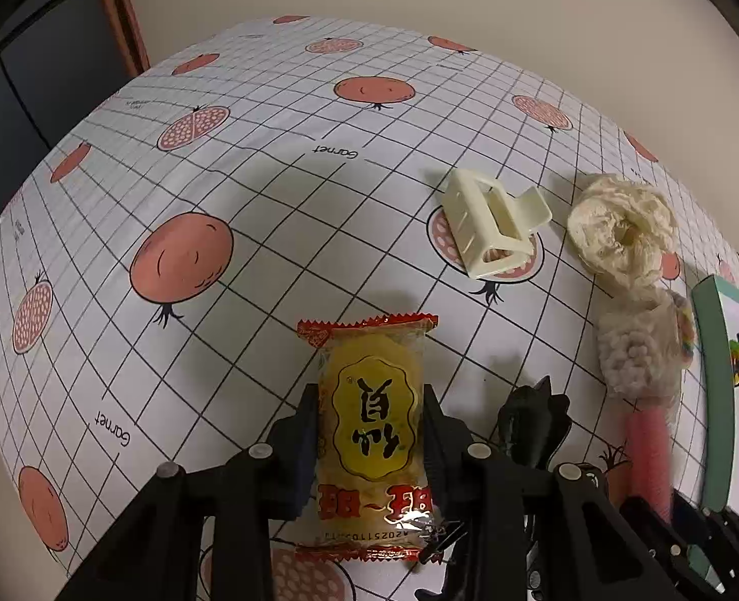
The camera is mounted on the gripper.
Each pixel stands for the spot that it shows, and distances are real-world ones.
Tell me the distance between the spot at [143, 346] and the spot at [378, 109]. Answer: 8.3 inches.
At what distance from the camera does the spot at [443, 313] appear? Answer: 5.3 inches.
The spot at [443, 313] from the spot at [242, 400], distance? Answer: 3.6 inches.
